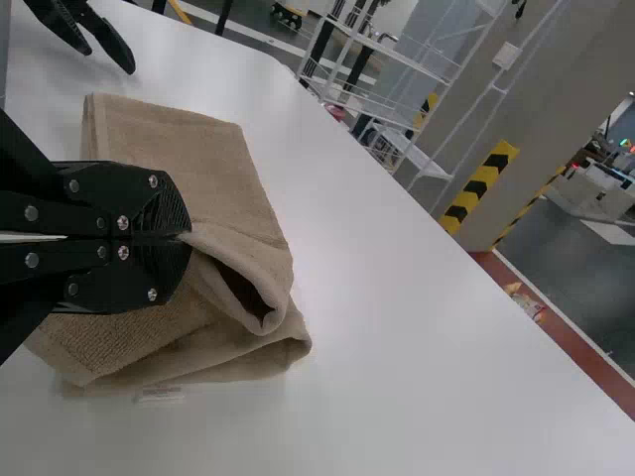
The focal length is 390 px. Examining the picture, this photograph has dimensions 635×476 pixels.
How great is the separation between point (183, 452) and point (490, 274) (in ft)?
9.181

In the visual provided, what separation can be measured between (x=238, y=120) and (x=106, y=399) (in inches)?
20.58

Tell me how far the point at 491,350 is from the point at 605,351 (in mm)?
2820

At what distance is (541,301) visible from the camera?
9.062 feet

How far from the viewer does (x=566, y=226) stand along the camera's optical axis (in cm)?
505.4

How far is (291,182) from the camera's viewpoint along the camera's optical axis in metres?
0.567

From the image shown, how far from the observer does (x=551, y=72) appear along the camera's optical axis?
6.499 feet

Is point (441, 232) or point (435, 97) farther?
point (435, 97)

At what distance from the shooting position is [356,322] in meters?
0.387

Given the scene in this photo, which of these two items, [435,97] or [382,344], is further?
[435,97]

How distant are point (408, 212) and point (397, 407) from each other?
397 millimetres

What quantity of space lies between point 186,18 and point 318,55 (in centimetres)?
309.0

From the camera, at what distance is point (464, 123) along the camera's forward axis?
7.645 ft

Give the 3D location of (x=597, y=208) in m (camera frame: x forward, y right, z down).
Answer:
(6.840, 4.870, -0.478)

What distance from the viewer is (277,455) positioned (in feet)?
0.817

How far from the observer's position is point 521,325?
20.82 inches

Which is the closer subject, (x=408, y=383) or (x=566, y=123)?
(x=408, y=383)

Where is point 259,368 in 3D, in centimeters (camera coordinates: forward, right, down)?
(28.5, -4.6, 9.7)

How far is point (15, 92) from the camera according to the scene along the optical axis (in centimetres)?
42.8

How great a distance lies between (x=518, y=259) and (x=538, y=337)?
119.42 inches

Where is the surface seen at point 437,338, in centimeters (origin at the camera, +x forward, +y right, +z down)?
(42.4, 12.5, 11.2)

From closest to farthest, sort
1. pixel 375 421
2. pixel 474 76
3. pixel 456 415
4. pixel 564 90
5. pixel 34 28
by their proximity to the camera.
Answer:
pixel 375 421
pixel 456 415
pixel 34 28
pixel 564 90
pixel 474 76

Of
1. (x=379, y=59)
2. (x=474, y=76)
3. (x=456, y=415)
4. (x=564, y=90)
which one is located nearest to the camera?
(x=456, y=415)
